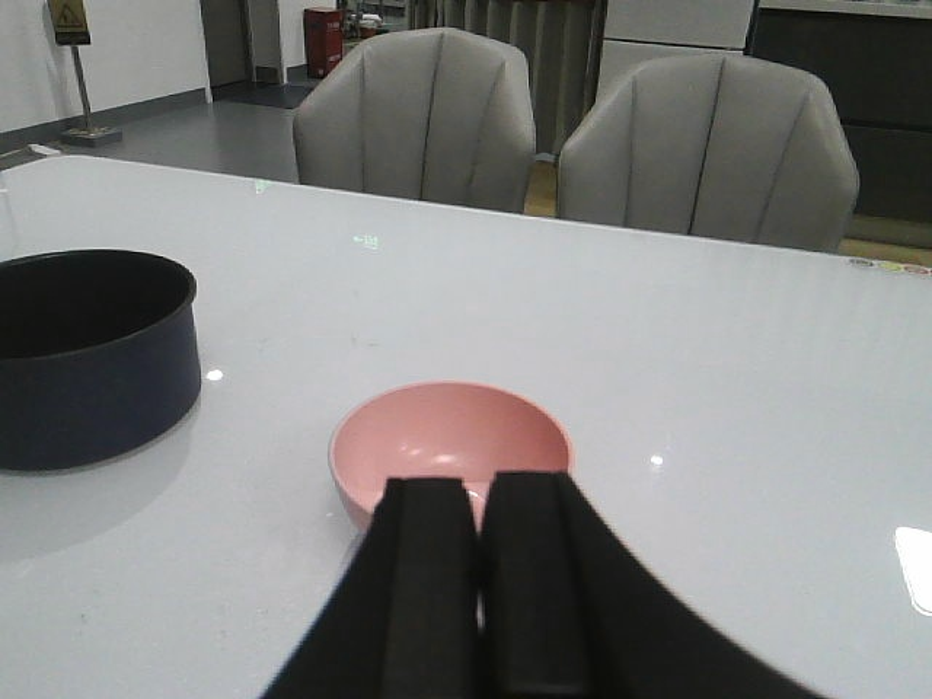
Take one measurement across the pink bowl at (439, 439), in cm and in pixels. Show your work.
True size ≈ 13.3 cm
Edge pixels: (329, 455), (569, 452)
Apparent size = √((569 − 329)² + (455 − 452)²) = 240 px
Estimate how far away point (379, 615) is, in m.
0.085
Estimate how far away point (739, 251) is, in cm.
82.8
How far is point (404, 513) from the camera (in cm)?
10.6
